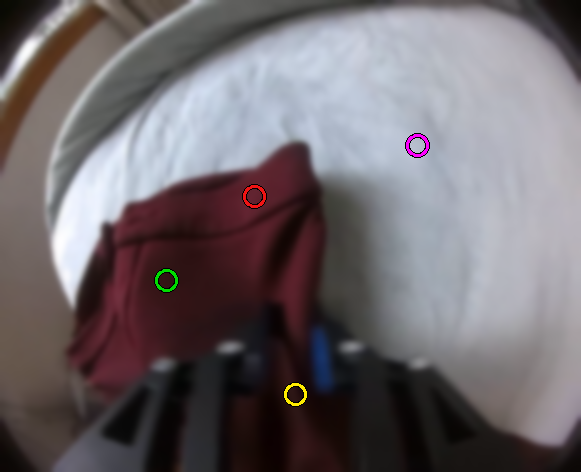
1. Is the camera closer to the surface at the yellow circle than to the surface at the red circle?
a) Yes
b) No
a
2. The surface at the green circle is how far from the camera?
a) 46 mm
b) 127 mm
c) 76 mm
b
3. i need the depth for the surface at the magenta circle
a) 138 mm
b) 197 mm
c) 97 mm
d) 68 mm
a
